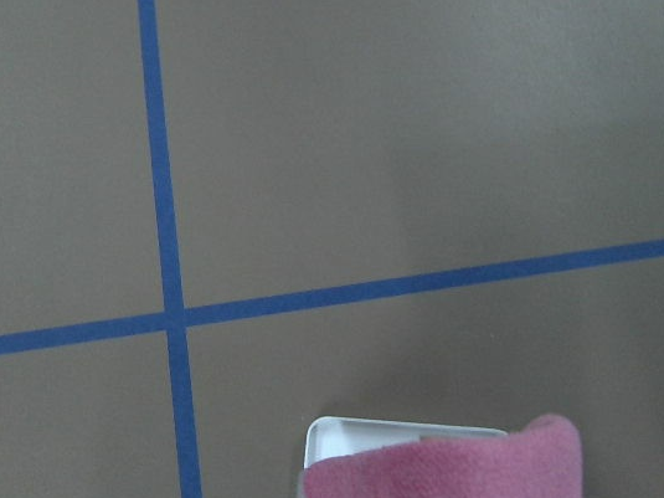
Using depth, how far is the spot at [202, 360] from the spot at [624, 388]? about 22.8 centimetres
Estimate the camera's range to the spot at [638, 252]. about 33.5 centimetres
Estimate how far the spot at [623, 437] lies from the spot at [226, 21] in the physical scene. about 32.9 centimetres
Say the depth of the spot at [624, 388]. about 31.4 centimetres
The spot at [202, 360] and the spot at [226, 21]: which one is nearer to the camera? the spot at [202, 360]
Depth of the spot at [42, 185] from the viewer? about 32.0 centimetres
